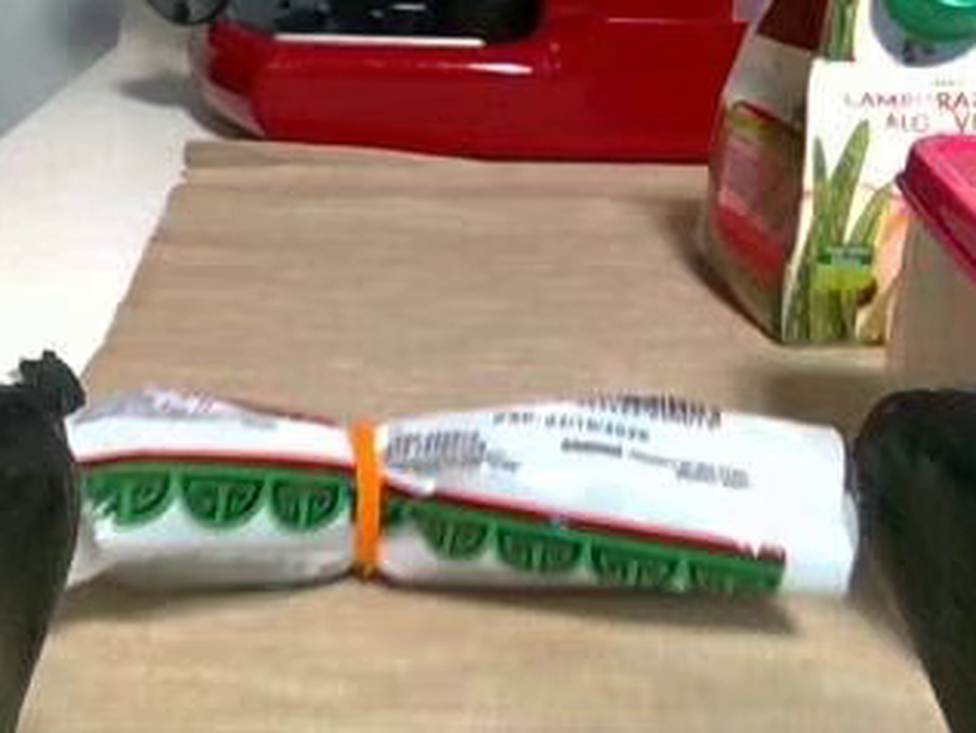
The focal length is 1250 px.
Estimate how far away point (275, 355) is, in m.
0.278
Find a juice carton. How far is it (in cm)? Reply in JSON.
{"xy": [866, 87], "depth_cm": 26.8}
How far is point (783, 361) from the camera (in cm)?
27.5
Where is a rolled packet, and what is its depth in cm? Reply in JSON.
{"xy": [438, 497], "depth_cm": 18.0}
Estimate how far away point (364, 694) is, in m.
0.172
